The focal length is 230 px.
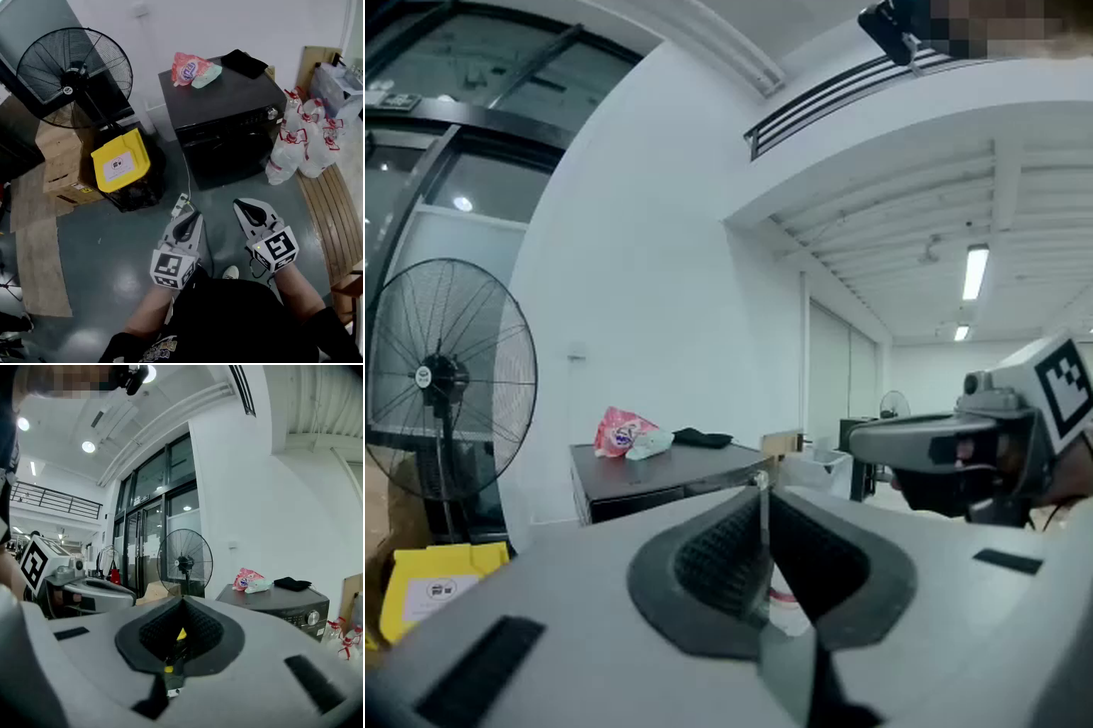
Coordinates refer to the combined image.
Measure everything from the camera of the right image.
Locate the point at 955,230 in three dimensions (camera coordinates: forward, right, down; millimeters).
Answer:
(1417, 2133, -1335)

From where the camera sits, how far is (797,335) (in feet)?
8.03

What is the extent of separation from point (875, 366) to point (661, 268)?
4.92 metres

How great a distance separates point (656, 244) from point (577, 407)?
1070 mm

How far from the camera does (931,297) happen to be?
108.85 inches

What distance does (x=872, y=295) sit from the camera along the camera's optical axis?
3157mm

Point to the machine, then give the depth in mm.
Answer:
[657,475], 588 mm

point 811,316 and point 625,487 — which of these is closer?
point 625,487

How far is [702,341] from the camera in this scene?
1612 mm

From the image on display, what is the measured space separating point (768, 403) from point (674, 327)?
1089 millimetres

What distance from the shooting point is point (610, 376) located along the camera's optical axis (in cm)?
120.7

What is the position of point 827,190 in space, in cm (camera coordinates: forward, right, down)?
(154.6, 76.8, -145.4)

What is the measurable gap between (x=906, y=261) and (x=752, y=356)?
2.25 meters

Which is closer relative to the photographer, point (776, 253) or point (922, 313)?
point (776, 253)

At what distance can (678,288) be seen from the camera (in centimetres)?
150.2

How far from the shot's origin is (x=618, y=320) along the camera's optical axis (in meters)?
1.25

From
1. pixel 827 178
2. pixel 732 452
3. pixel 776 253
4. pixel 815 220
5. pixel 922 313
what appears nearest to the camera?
pixel 732 452

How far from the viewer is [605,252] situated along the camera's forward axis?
1.19 metres
